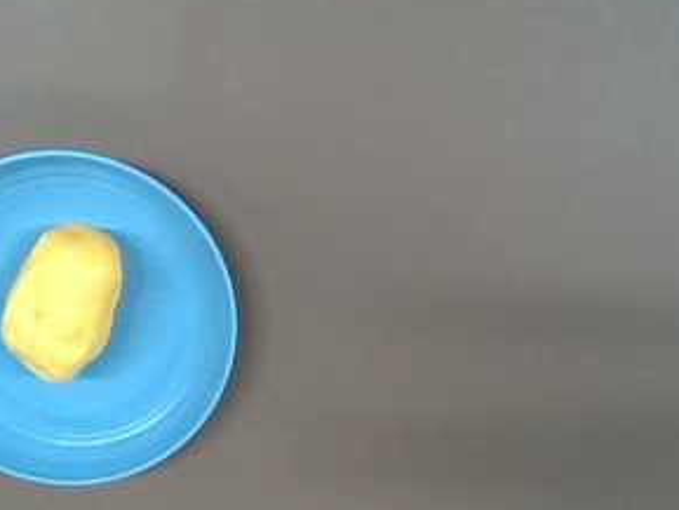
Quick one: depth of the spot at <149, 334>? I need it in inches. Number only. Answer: 20.8
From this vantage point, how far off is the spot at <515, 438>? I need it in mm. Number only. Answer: 562
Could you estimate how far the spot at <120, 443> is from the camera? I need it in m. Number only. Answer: 0.534
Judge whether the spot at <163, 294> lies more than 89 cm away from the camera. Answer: No.
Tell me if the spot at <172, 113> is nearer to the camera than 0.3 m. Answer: No.
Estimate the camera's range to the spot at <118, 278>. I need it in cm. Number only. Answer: 49.4
